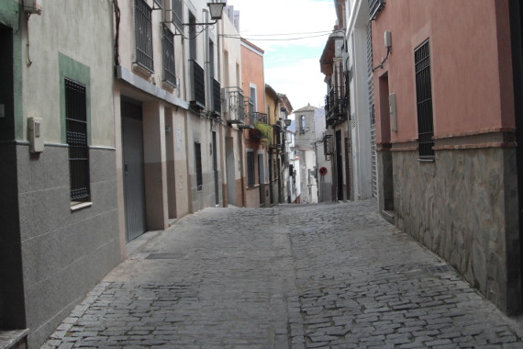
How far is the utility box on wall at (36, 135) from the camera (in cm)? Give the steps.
Edge pixels: (33, 117), (36, 154)
True span ≈ 29.3 cm
Apparent span = √((36 − 33)² + (154 − 117)²) = 37 px
Focal length ≈ 630 px
Distance = focal length × true span ÷ apparent span = 630 × 29.3 ÷ 37 = 498.9 cm
